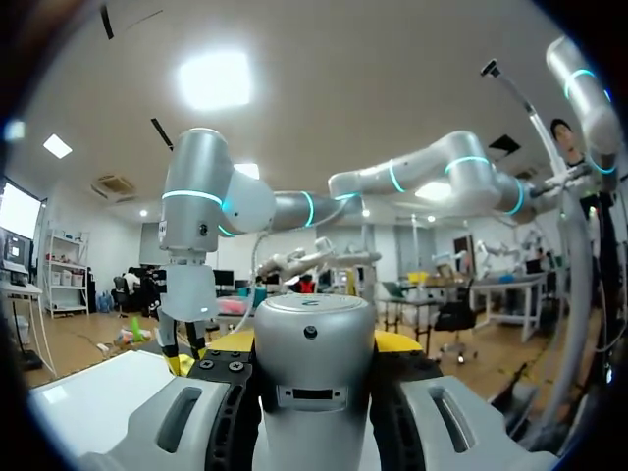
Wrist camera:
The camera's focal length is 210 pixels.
Q1. Measure the straight-line distance from the spot at pixel (226, 287) to the spot at pixel (283, 338). In meters, please.
A1. 4.51

Q2. From the camera, how far is the spot at pixel (197, 195) (meters)?
A2. 0.26

Q3. What's the depth of the spot at pixel (445, 172) in this frame (meters)?
A3. 0.42

Q4. The spot at pixel (226, 287) and the spot at pixel (460, 129): which one is nearer to the camera?
A4. spot at pixel (460, 129)

Q5. Does the camera see the spot at pixel (229, 84) at a greater distance than the spot at pixel (285, 180)? True or false?
A5. False

